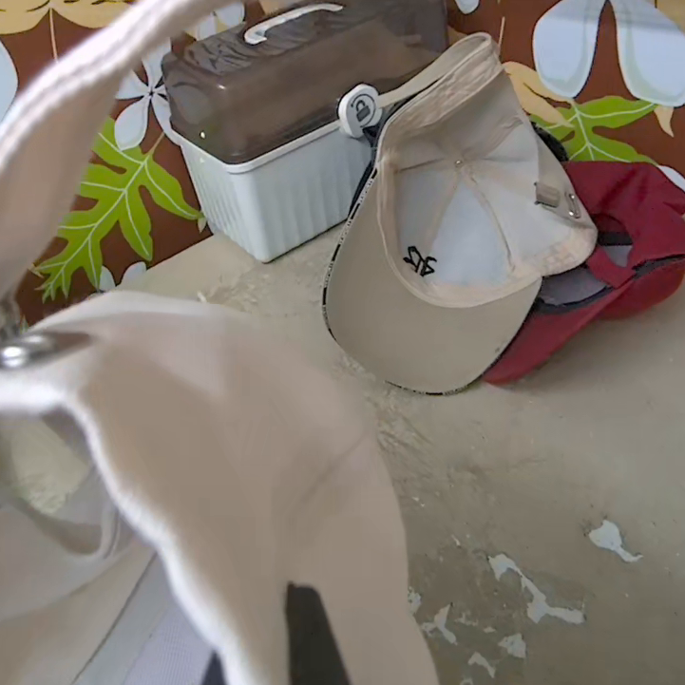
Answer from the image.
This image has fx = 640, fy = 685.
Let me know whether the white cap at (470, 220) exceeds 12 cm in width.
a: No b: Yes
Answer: b: Yes
